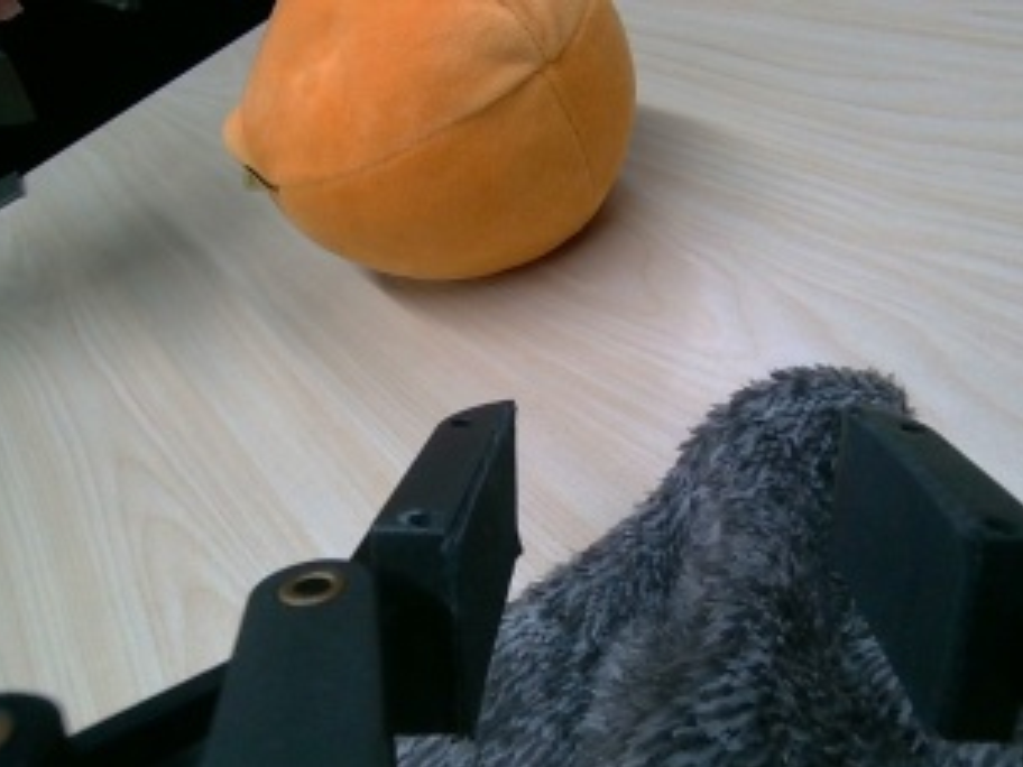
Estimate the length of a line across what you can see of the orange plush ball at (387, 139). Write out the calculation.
Real size ≈ 13.4 cm
Edge pixels: (227, 139), (627, 139)
Size in pixels = 627 − 227 = 400 px
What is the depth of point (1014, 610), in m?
0.07
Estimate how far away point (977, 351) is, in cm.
19.3
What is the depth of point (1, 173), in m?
0.54
